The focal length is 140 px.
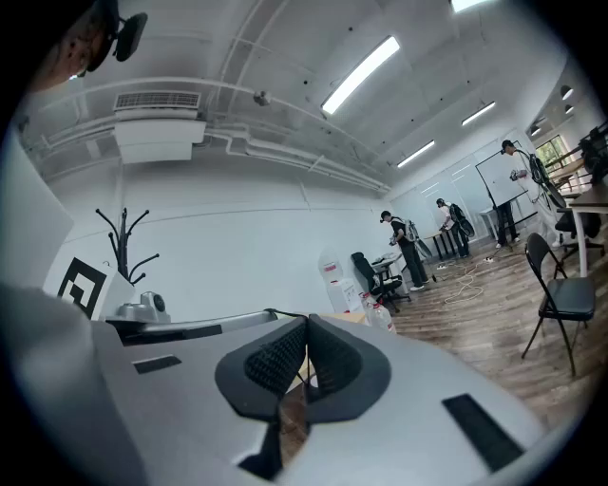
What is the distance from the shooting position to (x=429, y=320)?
1.59 metres

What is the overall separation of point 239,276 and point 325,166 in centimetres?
282.7

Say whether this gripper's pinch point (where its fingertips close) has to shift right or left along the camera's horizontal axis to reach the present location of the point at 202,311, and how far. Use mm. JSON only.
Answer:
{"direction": "left", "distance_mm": 1068}

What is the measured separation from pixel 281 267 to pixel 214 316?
3.441 feet

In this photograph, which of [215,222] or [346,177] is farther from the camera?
[346,177]

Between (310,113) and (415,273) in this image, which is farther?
(415,273)

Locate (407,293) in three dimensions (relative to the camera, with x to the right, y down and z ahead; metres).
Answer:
(2.281, 1.105, 2.834)

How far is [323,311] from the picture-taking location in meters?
2.14

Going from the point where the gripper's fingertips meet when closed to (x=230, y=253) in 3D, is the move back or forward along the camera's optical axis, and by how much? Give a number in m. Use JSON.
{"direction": "forward", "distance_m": 1.506}

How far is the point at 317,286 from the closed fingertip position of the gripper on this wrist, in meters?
2.25

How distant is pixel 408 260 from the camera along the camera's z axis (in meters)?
3.01

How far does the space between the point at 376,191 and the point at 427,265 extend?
3910 millimetres

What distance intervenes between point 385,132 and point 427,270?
14.427 ft

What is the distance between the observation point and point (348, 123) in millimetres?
2999

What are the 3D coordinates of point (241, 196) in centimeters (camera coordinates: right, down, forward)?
(-97.6, -72.5, 196.8)

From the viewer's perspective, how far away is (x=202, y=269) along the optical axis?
135.9cm

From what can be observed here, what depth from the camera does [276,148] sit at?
1.95 m

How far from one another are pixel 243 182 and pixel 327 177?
8.181 ft

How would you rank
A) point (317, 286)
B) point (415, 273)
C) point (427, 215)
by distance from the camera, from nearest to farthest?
1. point (317, 286)
2. point (415, 273)
3. point (427, 215)

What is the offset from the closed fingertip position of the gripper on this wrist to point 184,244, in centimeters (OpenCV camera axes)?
(-134.9, -6.7, 120.2)

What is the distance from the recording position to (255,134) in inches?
81.10

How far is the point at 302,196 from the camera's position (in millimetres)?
2835

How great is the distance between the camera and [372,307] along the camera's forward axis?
1.80 metres

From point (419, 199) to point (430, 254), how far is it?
313.0 cm

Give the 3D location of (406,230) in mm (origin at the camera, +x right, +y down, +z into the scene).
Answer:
(2298, -363, 2972)

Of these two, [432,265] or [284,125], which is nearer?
[284,125]

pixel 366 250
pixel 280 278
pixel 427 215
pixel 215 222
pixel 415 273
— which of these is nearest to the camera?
pixel 215 222
